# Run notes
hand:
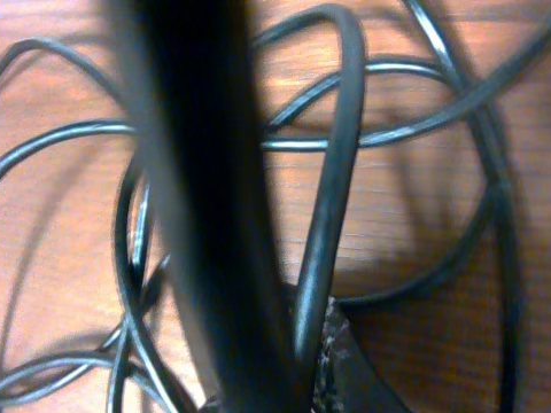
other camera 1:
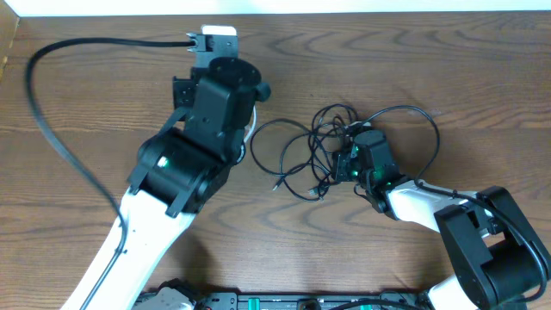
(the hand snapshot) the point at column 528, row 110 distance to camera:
3.3 in.
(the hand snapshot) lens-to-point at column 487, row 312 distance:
3.2 in.
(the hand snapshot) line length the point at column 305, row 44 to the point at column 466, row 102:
2.0 in.
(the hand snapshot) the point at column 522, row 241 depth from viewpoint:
3.2 in.
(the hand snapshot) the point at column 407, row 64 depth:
3.8 in.
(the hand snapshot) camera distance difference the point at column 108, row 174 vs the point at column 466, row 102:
2.1 in.
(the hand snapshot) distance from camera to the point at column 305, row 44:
4.5 in.
